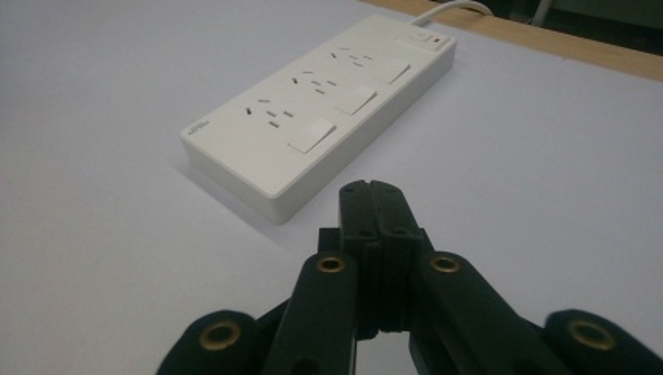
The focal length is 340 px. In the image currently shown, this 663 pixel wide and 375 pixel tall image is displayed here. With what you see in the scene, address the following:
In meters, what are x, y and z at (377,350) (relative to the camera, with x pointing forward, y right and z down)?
(0.147, 0.020, 0.071)

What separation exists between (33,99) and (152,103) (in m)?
0.10

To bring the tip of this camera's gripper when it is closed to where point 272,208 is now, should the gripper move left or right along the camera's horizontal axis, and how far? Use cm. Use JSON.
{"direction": "left", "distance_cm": 4.0}

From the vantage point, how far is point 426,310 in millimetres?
66

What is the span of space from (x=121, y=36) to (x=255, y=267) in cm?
32.2

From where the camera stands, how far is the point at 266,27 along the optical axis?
0.36m

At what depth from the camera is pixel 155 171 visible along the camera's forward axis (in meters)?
0.22

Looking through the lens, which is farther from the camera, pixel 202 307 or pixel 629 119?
pixel 629 119

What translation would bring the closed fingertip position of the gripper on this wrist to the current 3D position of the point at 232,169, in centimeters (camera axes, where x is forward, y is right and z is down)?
(7.6, -6.4, -1.6)

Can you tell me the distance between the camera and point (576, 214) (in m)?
0.19

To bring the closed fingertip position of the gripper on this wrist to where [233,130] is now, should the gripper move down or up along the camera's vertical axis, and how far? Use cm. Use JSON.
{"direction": "up", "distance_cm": 4.2}

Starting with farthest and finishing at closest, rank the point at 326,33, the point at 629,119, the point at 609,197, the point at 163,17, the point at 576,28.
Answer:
the point at 576,28, the point at 163,17, the point at 326,33, the point at 629,119, the point at 609,197

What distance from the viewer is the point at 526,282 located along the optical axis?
0.17m

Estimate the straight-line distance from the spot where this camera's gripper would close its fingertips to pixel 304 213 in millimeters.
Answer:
89

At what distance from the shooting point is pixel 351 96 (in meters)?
0.23

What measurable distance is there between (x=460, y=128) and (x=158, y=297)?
21.7cm

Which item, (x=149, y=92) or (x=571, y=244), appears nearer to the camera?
(x=571, y=244)

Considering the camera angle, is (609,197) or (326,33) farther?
(326,33)

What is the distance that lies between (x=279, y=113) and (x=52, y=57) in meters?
0.27

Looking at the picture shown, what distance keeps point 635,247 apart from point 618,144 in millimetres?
89

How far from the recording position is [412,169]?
0.717ft

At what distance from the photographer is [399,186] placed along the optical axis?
8.25 inches

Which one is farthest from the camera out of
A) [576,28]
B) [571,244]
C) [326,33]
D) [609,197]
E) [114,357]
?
[576,28]

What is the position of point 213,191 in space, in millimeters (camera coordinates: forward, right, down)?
(209, -72, 3)

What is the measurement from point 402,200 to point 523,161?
0.17 meters

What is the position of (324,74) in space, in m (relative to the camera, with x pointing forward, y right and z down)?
(0.248, -0.005, -0.083)

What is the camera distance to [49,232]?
19.1cm
